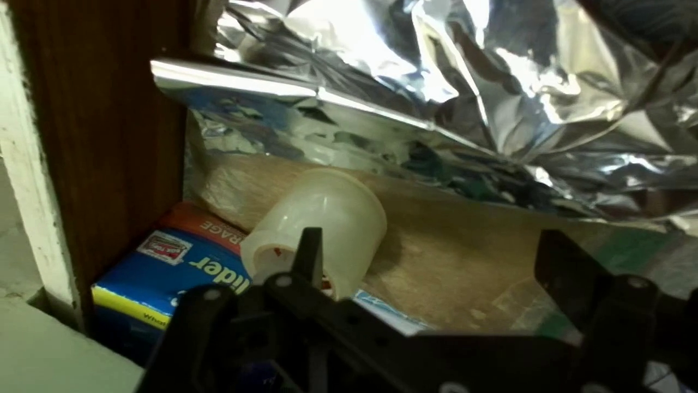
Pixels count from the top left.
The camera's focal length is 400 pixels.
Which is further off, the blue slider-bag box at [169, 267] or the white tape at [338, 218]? the blue slider-bag box
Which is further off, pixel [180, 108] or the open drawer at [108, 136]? pixel [180, 108]
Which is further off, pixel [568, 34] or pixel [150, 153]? pixel [150, 153]
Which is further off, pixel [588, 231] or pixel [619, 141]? pixel [588, 231]
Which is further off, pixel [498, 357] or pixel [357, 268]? pixel [357, 268]
